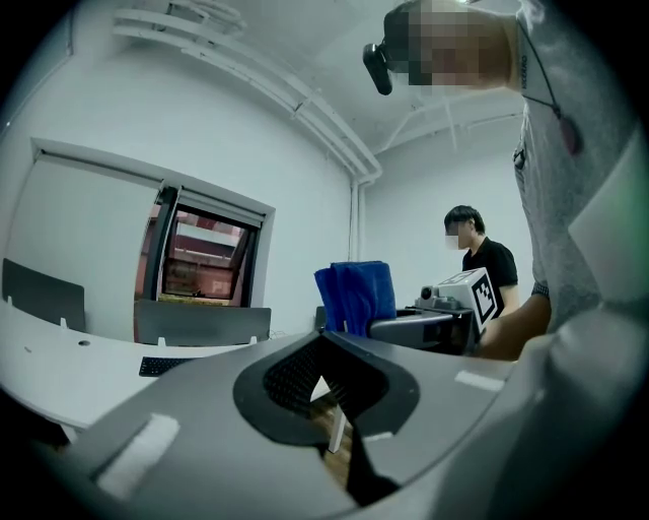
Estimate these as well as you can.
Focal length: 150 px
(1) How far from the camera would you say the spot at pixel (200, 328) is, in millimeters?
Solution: It's roughly 680 millimeters from the lens.
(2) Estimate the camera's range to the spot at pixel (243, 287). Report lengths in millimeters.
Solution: Around 1248 millimeters.
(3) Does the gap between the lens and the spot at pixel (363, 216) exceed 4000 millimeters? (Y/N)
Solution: N
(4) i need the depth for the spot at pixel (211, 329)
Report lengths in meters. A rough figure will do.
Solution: 0.72 meters or so.
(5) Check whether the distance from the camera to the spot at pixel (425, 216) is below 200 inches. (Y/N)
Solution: Y
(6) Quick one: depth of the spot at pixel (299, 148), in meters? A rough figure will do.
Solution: About 1.44 meters.
